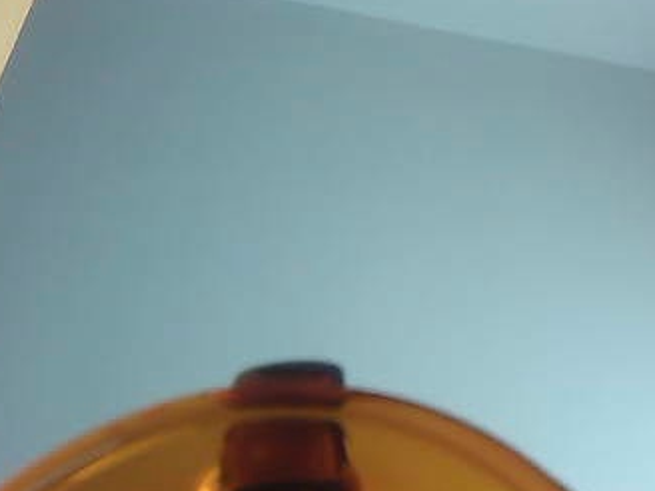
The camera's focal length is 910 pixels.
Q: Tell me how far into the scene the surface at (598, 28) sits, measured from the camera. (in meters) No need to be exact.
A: 2.20 m
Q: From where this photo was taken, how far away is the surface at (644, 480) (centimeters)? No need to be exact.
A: 168 cm
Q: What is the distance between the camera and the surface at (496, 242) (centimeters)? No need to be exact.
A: 196 cm
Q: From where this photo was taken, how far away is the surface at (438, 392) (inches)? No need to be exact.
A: 69 in
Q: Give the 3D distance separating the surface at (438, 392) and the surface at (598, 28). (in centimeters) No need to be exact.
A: 102 cm
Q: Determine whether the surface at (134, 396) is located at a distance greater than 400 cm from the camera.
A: no
